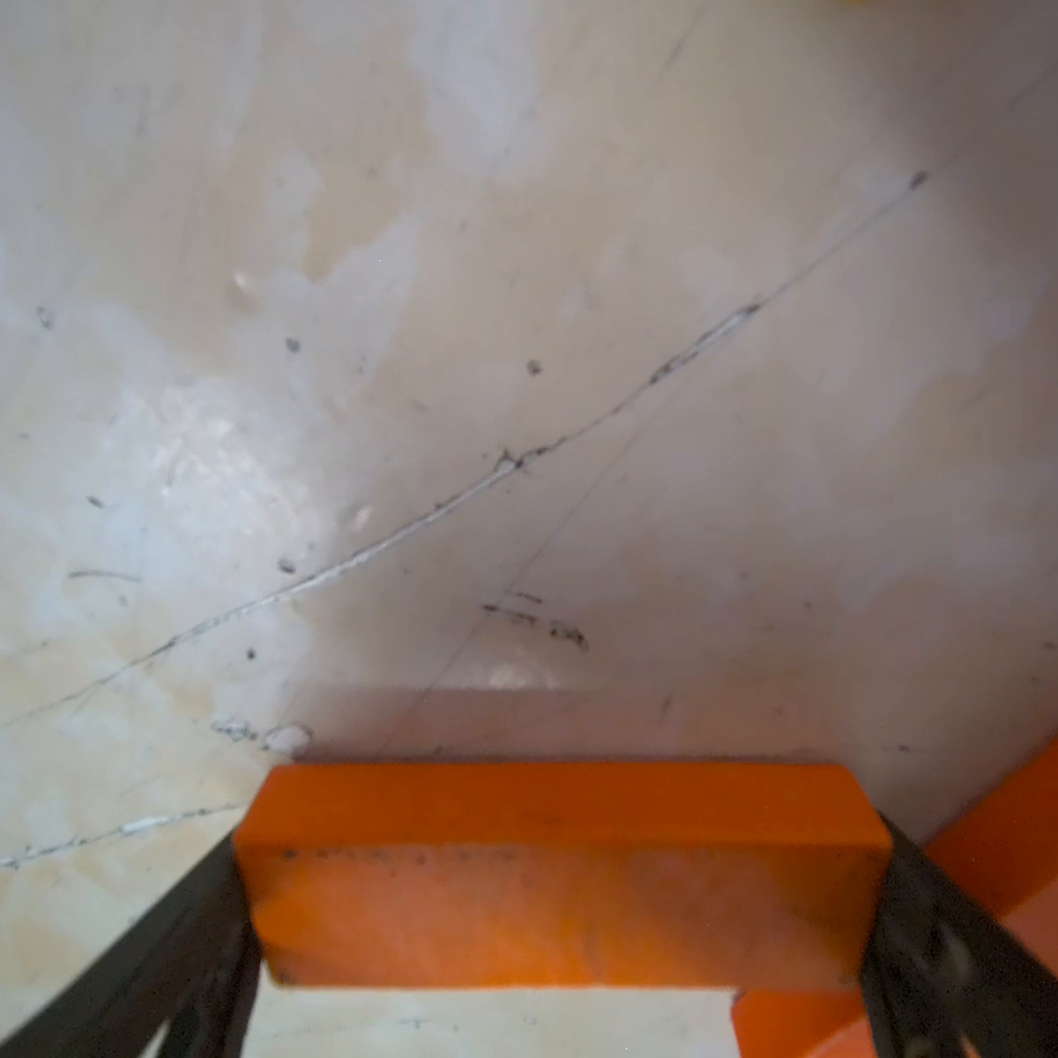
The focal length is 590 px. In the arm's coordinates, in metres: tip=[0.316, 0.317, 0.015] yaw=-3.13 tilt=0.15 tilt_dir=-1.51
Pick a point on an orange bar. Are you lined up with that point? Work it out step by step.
Orange bar: pixel (563, 880)
Going straight down, the gripper lands at: (534, 862)
Offset right in the picture ≈ 0.004 m
Offset up in the picture ≈ 0.010 m (measured in the arm's xy plane; from this camera angle, the point appears below the landing spot)
Picture right, in the arm's axes = (cos(yaw), sin(yaw)) = (cos(-3.13), sin(-3.13)) = (-1.000, -0.012)
Picture up, in the arm's axes = (-sin(yaw), cos(yaw)) = (0.012, -1.000)
Move = offset right × picture right + offset up × picture up = 0.004 × (-1.000, -0.012) + 0.010 × (0.012, -1.000) = (-0.004, -0.010) m
Target = tip + move = (0.316, 0.317) + (-0.004, -0.010) = (0.312, 0.307) m
Length of the move = √((-0.004)² + (-0.010)²) = 0.011 m
Lined up (within 0.02 m)? 0.011 < 0.02, so yes
